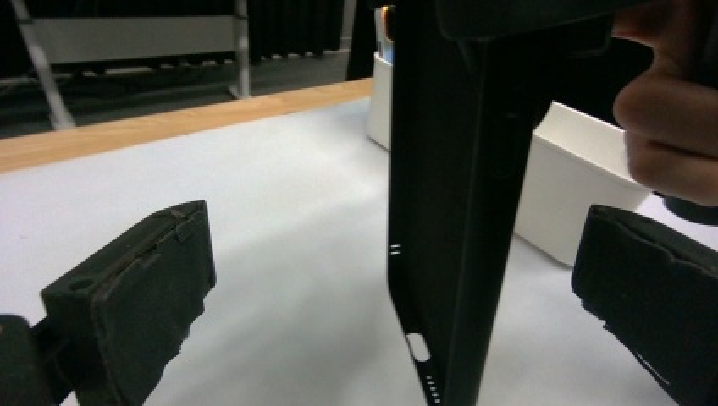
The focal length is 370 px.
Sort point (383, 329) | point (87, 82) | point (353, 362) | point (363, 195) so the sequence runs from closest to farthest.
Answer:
point (353, 362)
point (383, 329)
point (363, 195)
point (87, 82)

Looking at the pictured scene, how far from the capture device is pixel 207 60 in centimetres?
206.2

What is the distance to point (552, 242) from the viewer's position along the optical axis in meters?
0.307

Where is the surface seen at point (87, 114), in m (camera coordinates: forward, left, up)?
(1.556, 1.160, 0.383)

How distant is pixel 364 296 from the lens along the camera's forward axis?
255 mm

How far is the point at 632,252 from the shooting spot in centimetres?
7.5

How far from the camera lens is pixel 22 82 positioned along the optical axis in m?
1.557

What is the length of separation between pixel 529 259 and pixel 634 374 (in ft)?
0.340

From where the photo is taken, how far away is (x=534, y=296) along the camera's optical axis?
0.917 ft

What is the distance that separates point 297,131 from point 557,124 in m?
0.272

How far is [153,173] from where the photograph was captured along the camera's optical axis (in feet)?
1.063

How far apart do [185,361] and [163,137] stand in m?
0.290

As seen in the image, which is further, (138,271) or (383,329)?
(383,329)

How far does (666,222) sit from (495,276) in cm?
41.8

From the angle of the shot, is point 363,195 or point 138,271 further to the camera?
point 363,195

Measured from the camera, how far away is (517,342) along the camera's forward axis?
24.5 centimetres

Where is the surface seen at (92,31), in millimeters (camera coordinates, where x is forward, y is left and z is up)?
(1343, 983, 636)
